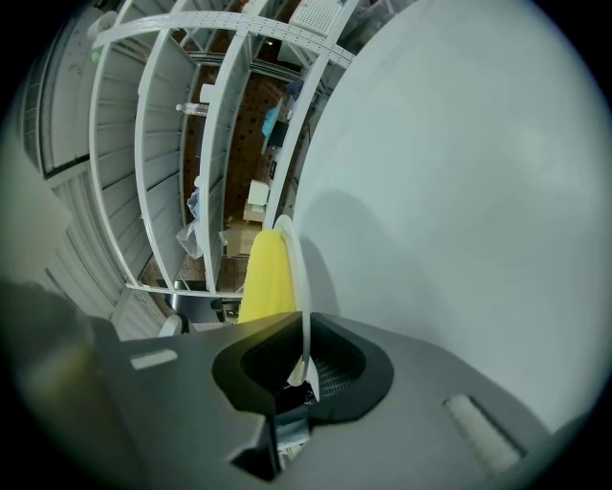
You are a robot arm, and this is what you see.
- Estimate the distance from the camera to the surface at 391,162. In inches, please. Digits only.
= 3.3
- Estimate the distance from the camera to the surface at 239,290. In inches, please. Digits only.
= 52.9
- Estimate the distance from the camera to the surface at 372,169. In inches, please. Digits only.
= 3.9
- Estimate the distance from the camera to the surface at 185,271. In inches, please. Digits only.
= 65.7
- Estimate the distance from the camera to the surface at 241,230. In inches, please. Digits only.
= 37.6
